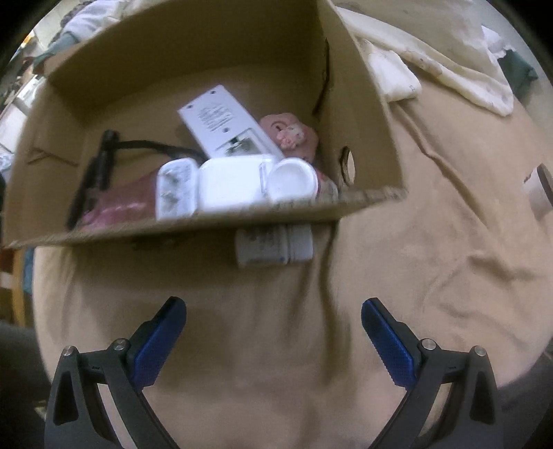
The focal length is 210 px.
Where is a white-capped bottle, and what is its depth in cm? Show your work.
Position in the image: (294, 180)
Opposite edges: (267, 182), (325, 175)
Apparent size = √((325 - 267)² + (182 - 175)²) = 58 px
Physical size ≈ 2.9 cm
Depth = focal length × physical size / apparent size = 210 × 2.9 / 58 = 10.5 cm
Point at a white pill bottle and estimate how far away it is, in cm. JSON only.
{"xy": [272, 245], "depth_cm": 12.7}
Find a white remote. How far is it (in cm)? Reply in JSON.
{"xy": [227, 124], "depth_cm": 14.3}
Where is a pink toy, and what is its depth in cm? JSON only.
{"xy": [290, 135], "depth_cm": 14.3}
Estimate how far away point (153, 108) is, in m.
0.164
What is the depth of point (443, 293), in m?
0.126
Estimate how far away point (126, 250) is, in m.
0.150
